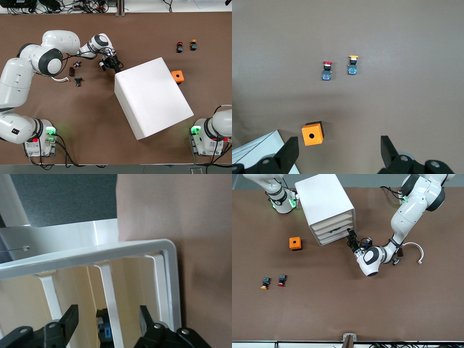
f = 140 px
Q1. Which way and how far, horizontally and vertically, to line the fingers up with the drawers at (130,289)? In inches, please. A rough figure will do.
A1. 1 to the right, 1 up

